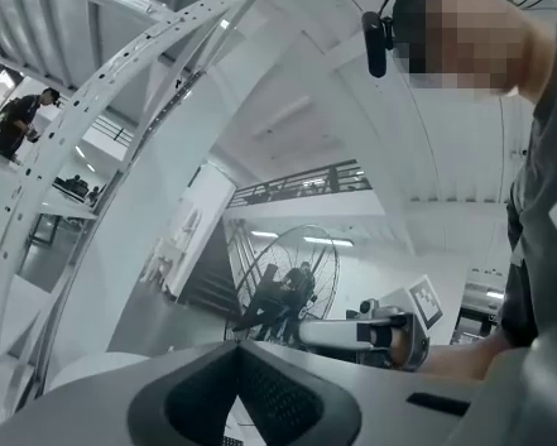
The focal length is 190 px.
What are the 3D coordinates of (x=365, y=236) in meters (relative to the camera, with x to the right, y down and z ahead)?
(1.669, 0.239, 3.659)

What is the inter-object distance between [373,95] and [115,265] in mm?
2156

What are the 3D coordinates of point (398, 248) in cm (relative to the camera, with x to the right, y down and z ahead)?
(209.2, 38.9, 320.0)

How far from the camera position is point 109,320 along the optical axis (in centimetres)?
47.3

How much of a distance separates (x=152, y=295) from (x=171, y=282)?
341 millimetres

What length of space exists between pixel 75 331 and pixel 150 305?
84.35 inches

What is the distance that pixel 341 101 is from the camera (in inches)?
61.72

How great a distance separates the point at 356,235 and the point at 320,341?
12.812 ft

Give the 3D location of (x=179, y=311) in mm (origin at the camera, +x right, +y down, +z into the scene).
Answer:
(-1408, 1302, 2364)

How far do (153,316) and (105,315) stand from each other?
2.141 metres

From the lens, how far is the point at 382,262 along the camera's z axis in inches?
129.13

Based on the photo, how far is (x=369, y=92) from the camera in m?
1.525

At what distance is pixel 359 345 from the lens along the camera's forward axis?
174 mm

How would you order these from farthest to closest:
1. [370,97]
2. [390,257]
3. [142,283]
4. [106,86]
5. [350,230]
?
[350,230], [390,257], [142,283], [370,97], [106,86]

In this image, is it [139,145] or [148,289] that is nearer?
[139,145]

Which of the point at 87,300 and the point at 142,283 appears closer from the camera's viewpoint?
the point at 87,300

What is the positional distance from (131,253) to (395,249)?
373.1 centimetres

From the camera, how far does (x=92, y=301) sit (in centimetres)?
43.9

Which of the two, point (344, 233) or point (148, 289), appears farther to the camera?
point (344, 233)

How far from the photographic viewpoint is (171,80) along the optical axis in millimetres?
468

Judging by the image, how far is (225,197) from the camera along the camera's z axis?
2.874 metres

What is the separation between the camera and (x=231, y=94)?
83.2 centimetres

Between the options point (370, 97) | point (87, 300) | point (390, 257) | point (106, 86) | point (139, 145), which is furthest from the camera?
point (390, 257)
